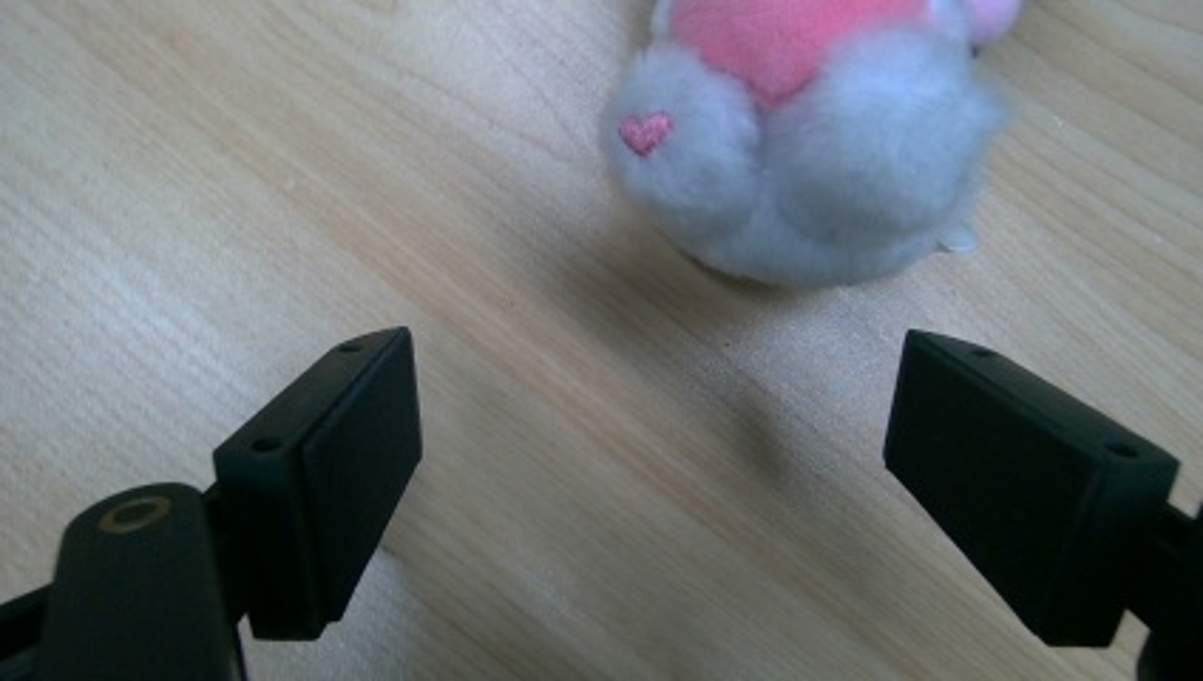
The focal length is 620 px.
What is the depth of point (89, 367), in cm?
10.9
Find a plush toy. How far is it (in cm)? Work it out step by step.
Pixel: (815, 134)
Edges: (602, 144), (985, 144)
Span in the image = 985 - 602 = 383 px
True span ~ 4.7 cm
Depth = focal length * true span / span in the image = 620 * 4.7 / 383 = 7.6 cm
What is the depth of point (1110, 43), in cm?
13.6
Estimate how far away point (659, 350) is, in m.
0.118
